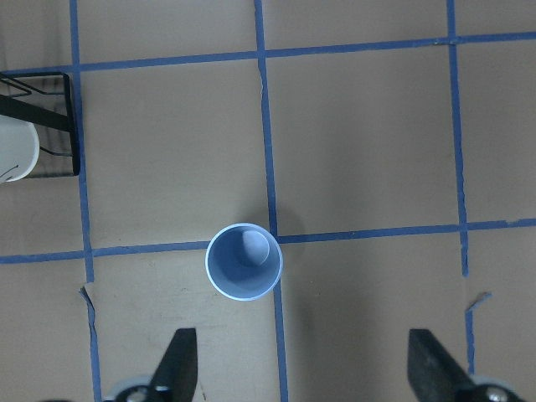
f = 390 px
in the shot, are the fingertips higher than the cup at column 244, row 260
No.
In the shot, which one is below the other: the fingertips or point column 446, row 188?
The fingertips appear below point column 446, row 188 in the shot.
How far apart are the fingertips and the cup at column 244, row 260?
It's 34.1 centimeters.
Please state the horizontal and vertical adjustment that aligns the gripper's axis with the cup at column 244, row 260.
It's 4.7 centimeters to the left and 5.5 centimeters down.
